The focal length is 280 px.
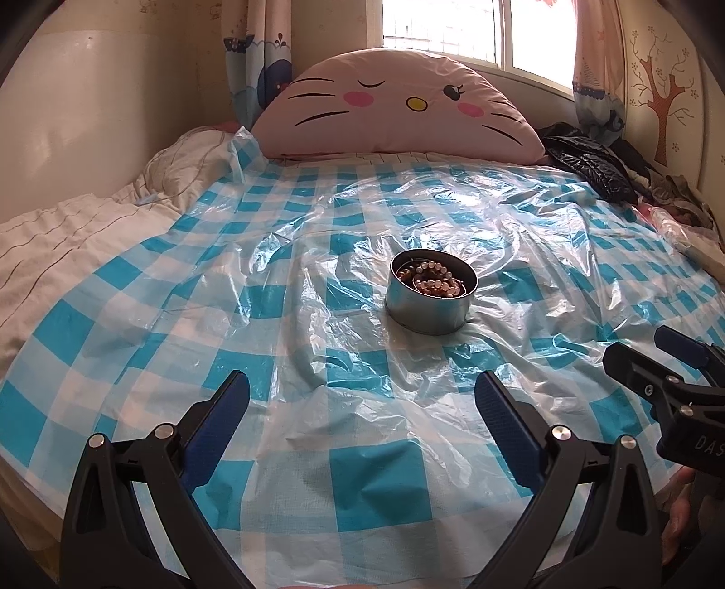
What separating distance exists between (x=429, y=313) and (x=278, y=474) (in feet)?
0.65

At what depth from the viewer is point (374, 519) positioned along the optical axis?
0.12 m

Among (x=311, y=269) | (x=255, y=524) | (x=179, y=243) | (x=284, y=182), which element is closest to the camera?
(x=255, y=524)

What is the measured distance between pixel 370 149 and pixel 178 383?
2.994 feet

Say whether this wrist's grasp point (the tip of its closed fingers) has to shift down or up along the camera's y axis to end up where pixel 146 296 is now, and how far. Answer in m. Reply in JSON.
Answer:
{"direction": "up", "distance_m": 0.033}

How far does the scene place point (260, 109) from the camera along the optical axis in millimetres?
780

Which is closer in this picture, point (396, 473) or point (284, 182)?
point (396, 473)

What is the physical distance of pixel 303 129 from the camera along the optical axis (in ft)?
2.58

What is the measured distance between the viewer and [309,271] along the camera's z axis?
1.124ft

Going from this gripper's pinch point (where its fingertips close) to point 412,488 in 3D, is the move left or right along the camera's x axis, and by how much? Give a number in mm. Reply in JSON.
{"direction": "right", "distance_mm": 30}

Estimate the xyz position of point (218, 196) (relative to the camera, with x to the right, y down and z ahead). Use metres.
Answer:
(-0.312, -0.217, 0.529)

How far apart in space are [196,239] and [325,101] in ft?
2.19

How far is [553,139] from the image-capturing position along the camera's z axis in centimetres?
81.2

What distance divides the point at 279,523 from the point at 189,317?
223mm

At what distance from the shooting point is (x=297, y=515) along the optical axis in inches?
4.78

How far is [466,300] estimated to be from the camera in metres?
0.27

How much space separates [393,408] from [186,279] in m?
0.28

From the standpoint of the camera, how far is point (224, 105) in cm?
90.7

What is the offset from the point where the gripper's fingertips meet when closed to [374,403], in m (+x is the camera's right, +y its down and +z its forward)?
(0.010, 0.044, 0.063)

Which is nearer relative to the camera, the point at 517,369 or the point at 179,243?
the point at 517,369

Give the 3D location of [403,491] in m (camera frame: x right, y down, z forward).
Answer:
(0.025, 0.113, 0.131)

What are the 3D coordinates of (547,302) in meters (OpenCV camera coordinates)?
(0.240, 0.010, 0.301)

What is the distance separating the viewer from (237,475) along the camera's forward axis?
139mm

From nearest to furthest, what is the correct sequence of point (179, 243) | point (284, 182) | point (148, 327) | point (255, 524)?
1. point (255, 524)
2. point (148, 327)
3. point (179, 243)
4. point (284, 182)

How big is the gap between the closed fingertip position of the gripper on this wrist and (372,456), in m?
0.07

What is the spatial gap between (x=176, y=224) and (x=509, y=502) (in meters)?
0.58
